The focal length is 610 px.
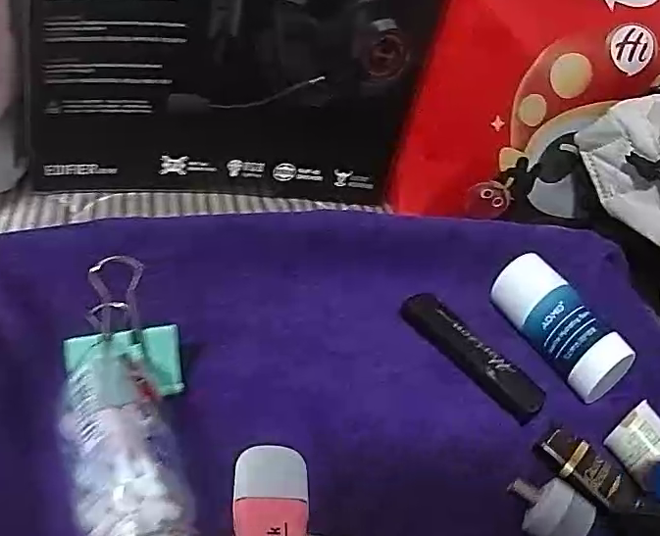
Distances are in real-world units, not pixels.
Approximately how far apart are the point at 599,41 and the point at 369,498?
0.931ft

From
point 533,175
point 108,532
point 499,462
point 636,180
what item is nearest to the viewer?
point 108,532

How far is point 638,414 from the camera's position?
242mm

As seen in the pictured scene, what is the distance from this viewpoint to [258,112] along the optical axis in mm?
326

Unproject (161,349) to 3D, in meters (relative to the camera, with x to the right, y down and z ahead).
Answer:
(-0.063, 0.029, 0.217)

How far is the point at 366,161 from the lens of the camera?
14.25 inches

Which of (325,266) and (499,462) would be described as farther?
(325,266)

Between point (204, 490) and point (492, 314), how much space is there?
7.24 inches

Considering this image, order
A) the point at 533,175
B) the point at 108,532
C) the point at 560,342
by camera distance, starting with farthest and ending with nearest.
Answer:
1. the point at 533,175
2. the point at 560,342
3. the point at 108,532

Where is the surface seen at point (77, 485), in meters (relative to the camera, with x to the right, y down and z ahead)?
(-0.074, 0.061, 0.157)

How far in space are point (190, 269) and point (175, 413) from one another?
0.231ft

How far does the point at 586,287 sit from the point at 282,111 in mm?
198

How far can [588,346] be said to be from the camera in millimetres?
266

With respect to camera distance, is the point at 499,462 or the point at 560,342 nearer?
the point at 499,462

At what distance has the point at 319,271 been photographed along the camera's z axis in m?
0.286

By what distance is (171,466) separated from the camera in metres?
0.167

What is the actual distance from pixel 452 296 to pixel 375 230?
5.5cm

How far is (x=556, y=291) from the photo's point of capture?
286 mm

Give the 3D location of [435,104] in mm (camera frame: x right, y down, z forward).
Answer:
(61, -98, 340)

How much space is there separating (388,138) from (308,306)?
13.1 centimetres

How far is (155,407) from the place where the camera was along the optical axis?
180 mm

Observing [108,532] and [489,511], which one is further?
[489,511]

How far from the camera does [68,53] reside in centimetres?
27.6
